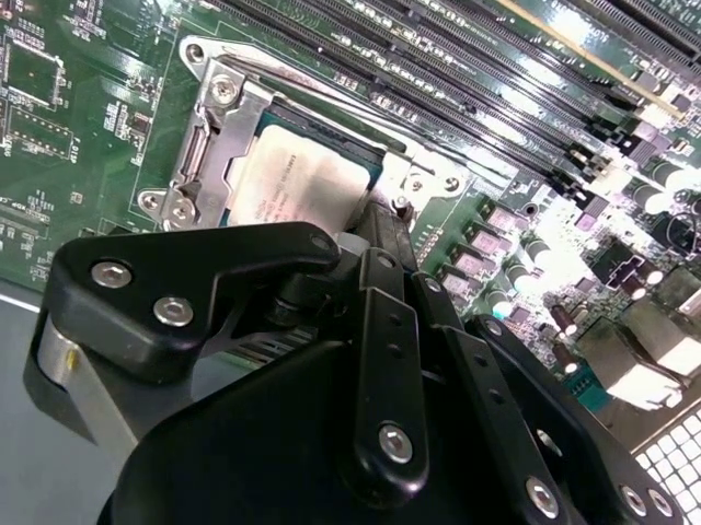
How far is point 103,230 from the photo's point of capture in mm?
167

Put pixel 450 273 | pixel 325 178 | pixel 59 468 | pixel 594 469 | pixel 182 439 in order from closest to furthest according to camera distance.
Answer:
pixel 182 439, pixel 594 469, pixel 325 178, pixel 450 273, pixel 59 468

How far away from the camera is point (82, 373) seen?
7.2 cm

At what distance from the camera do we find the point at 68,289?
6.8cm

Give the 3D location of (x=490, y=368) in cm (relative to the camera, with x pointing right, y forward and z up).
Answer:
(3.1, 9.4, -2.4)

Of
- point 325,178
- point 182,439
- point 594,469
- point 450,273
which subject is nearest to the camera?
point 182,439

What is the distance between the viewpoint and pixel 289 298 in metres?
0.110

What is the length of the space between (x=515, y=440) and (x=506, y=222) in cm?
9.5

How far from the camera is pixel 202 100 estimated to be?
13.7 centimetres

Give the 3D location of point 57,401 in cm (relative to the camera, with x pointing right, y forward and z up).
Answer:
(-5.5, 8.1, -2.7)

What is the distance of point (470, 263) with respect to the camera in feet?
0.540

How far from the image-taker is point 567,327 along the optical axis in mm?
174

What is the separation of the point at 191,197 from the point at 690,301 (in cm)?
18.9

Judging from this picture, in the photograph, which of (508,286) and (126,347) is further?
(508,286)

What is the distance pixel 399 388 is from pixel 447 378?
0.023 m

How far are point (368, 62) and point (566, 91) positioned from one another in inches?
2.50

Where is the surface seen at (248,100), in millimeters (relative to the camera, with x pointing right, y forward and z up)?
(-32, 136, 50)

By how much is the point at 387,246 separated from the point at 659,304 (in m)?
0.120

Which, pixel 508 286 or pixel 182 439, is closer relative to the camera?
pixel 182 439

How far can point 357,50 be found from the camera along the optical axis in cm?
13.2

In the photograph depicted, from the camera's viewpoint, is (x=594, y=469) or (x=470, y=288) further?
(x=470, y=288)

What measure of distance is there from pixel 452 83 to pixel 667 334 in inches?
4.87

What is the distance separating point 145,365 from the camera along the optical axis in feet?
0.230
